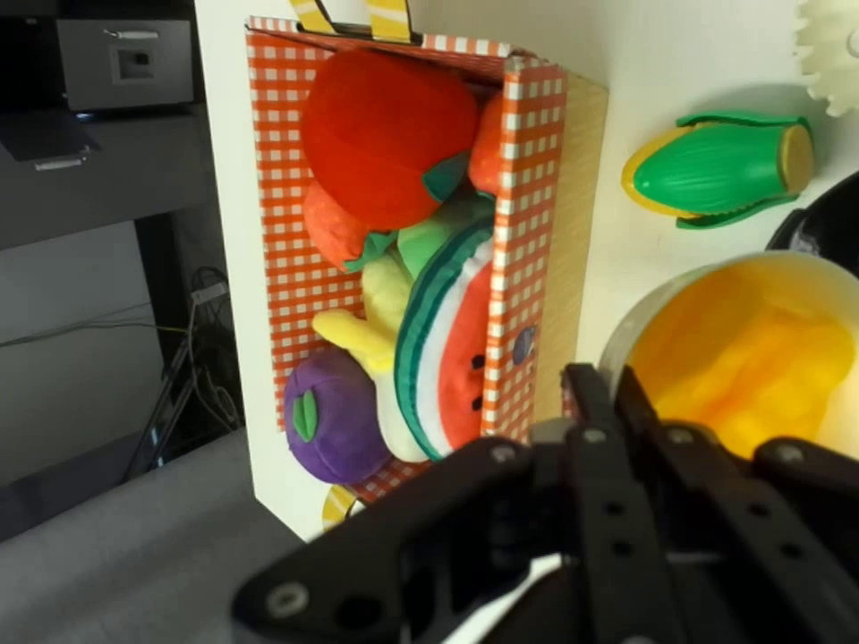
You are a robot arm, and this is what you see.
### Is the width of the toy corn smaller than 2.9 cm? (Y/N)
N

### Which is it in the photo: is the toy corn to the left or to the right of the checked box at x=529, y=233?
Right

